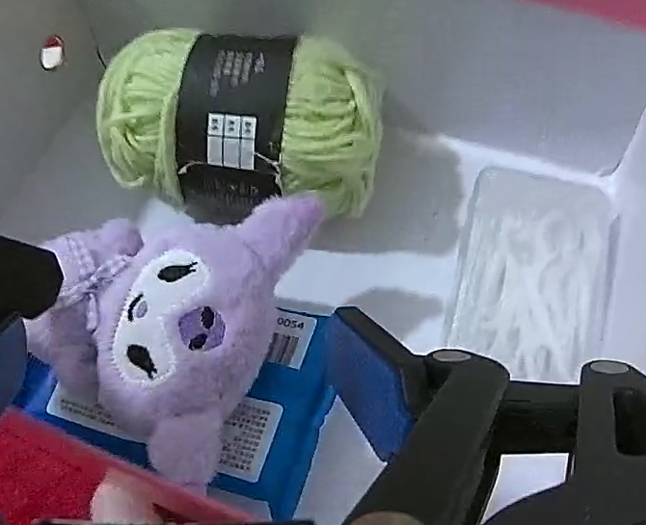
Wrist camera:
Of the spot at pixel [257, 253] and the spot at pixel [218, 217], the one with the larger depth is the spot at pixel [218, 217].
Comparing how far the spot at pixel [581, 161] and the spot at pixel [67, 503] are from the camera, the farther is the spot at pixel [581, 161].
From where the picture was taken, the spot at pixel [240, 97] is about 263 mm away.
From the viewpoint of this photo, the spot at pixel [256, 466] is 238 mm away.
